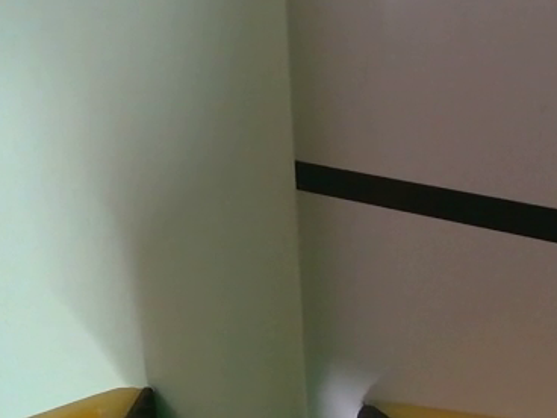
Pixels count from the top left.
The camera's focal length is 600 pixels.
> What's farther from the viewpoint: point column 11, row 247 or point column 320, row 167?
The more distant is point column 11, row 247.
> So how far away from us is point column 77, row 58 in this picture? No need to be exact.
It's 73 millimeters away.
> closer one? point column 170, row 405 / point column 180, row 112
Point column 180, row 112, I think.
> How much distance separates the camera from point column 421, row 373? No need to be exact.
Its depth is about 71 millimeters.
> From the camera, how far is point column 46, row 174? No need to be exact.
Roughly 84 millimeters.
